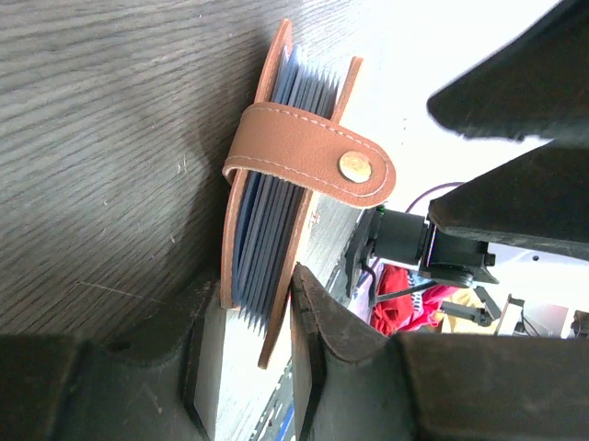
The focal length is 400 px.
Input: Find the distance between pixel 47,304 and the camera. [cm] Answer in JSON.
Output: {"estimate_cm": 8.0}
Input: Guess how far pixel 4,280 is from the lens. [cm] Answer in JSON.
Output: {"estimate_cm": 6.9}
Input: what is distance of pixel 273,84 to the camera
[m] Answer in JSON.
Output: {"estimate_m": 0.140}
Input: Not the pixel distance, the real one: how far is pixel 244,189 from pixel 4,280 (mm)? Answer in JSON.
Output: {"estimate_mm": 72}
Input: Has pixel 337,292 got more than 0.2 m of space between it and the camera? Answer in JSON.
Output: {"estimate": true}
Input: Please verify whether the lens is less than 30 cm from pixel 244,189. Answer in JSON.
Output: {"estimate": true}
